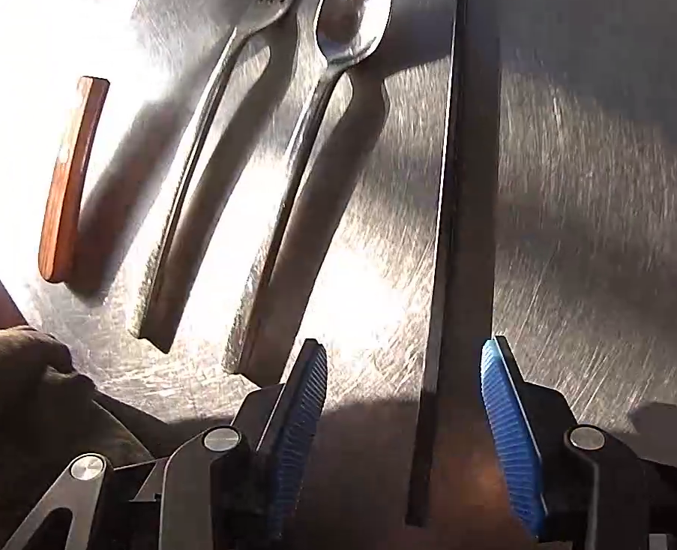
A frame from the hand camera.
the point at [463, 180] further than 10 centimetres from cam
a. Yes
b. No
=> a. Yes
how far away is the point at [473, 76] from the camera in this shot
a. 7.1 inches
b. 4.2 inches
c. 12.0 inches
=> a. 7.1 inches
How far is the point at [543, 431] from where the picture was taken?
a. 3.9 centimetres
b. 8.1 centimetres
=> b. 8.1 centimetres
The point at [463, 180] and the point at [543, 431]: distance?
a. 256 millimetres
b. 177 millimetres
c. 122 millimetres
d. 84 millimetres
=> c. 122 millimetres
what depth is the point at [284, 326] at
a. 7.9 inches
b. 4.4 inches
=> a. 7.9 inches
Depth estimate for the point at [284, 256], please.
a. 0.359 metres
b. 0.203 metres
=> b. 0.203 metres
